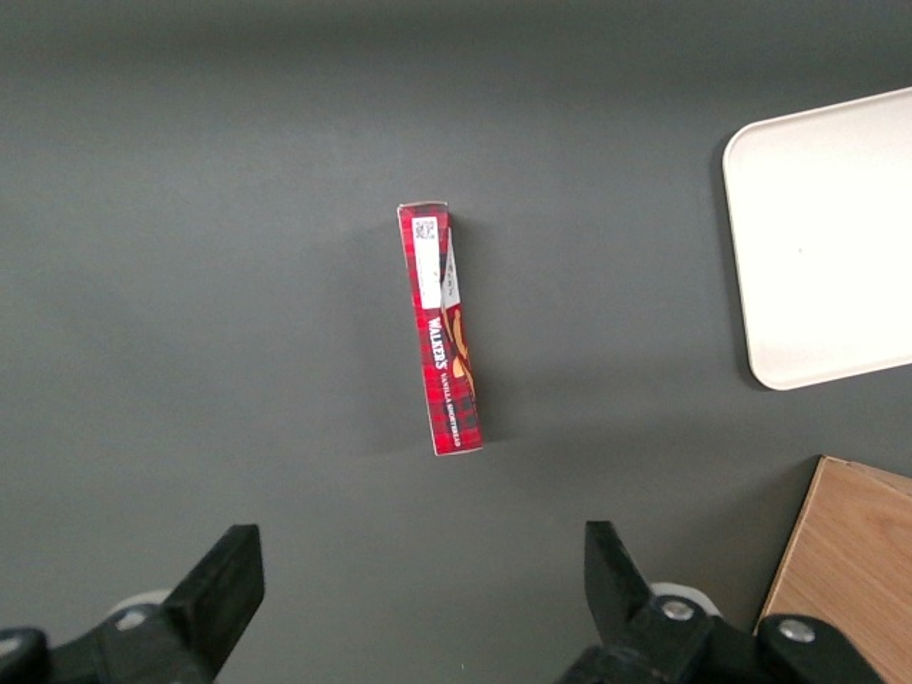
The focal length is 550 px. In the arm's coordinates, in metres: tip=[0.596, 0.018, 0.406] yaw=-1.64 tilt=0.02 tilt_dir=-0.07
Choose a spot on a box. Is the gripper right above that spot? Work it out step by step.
Box: at (425, 231)
Going straight down, the gripper lands at: (444, 355)
Gap right in the picture ≈ -0.012 m
Gap up in the picture ≈ 0.106 m
Picture right, in the arm's axes = (cos(yaw), sin(yaw)) = (cos(-1.64), sin(-1.64)) = (-0.069, -0.998)
Picture up, in the arm's axes = (-sin(yaw), cos(yaw)) = (0.998, -0.069)
Move = gap right × picture right + gap up × picture up = -0.012 × (-0.069, -0.998) + 0.106 × (0.998, -0.069) = (0.107, 0.005) m
Target = tip + move = (0.596, 0.018) + (0.107, 0.005) = (0.703, 0.023) m
Distance to move = √(0.107² + 0.005²) = 0.107 m
Lined up (within 0.02 m)? 0.107 ≥ 0.02, so no
